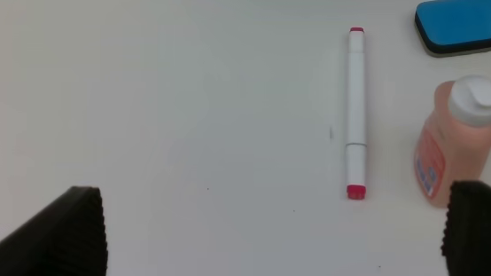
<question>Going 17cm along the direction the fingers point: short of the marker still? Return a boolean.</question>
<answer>true</answer>
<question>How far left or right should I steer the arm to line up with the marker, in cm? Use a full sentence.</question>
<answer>The left/right displacement of the marker relative to the tool tip is 7.2cm right.</answer>
